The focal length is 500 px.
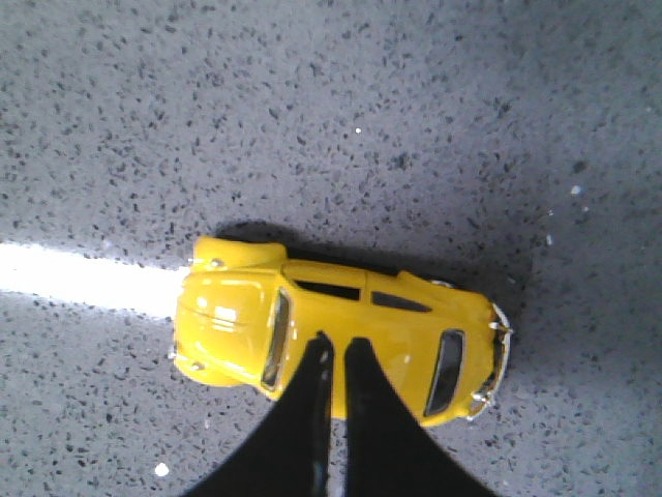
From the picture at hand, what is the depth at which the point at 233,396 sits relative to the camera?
0.183 m

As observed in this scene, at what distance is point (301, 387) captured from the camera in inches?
3.60

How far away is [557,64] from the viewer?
0.556 feet

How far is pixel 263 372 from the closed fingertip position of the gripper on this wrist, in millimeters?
41

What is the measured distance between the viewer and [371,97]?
17.2 centimetres

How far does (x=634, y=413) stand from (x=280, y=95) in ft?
0.542

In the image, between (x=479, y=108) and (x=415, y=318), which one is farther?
(x=479, y=108)

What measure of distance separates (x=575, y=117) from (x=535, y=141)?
0.015m

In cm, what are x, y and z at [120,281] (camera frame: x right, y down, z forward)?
(-7.6, 1.5, 18.0)

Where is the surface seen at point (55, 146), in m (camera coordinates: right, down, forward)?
(-0.097, -0.031, 0.177)

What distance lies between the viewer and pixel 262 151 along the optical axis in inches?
6.88

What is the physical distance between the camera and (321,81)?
17.2 cm

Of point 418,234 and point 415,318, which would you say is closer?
point 415,318

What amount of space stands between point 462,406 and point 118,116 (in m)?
0.148

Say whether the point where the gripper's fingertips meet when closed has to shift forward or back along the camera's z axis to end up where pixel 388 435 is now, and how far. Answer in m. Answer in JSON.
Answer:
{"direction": "back", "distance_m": 0.042}

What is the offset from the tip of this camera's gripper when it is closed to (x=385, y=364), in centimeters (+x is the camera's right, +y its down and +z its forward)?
(1.3, 0.4, 2.5)

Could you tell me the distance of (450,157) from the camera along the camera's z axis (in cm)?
17.3

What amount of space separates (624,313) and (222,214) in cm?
14.3

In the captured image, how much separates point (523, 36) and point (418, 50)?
0.035 metres

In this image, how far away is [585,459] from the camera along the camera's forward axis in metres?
0.181

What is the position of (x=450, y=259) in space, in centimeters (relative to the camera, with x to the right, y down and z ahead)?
(4.0, 0.8, 17.6)

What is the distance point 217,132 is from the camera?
17.5 centimetres

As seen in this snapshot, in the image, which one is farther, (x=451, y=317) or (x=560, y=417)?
(x=560, y=417)

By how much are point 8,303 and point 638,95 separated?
0.228 metres

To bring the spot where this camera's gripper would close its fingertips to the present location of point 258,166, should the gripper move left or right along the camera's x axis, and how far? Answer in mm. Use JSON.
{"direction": "left", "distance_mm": 27}
